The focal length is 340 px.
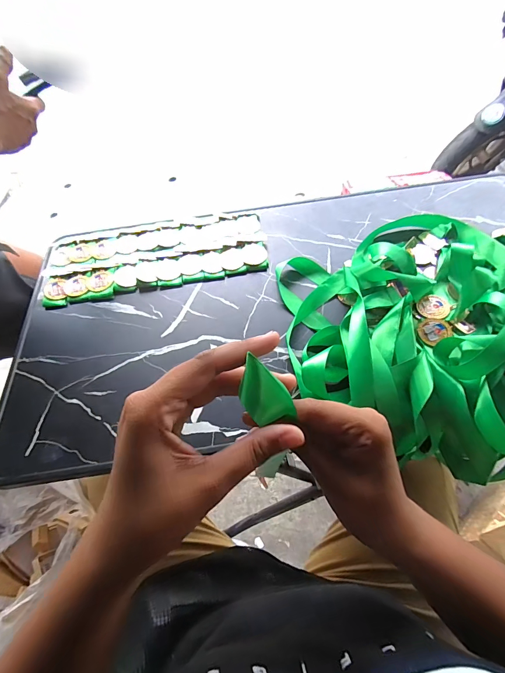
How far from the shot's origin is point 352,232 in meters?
0.52

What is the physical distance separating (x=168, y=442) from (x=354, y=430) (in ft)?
0.38

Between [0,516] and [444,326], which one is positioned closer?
[444,326]

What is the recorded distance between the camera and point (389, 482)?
0.704 feet

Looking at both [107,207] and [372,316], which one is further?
[107,207]

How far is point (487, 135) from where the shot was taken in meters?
1.43

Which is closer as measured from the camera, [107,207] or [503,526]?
[503,526]

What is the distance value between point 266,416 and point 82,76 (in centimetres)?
248.7

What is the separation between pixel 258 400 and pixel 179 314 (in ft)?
0.94

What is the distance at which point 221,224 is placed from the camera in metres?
0.54

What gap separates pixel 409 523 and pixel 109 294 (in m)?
0.43

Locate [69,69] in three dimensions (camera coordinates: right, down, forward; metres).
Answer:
(-1.009, -1.468, 1.870)

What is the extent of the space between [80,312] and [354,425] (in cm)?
40.4

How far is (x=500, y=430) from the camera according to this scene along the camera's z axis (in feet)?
1.06

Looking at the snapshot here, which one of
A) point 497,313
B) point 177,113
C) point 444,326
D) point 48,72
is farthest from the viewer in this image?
point 177,113

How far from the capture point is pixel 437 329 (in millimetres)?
403

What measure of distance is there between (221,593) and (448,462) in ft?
0.94

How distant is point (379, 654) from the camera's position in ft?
0.69

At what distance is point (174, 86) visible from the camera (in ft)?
6.92

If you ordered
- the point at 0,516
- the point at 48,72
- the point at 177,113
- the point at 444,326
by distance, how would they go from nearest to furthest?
1. the point at 444,326
2. the point at 0,516
3. the point at 48,72
4. the point at 177,113

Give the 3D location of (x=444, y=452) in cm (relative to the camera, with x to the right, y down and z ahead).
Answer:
(21.4, 12.9, 37.9)

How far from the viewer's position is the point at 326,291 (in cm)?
44.9

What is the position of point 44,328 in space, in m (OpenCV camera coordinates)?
(-0.281, -0.011, 0.457)
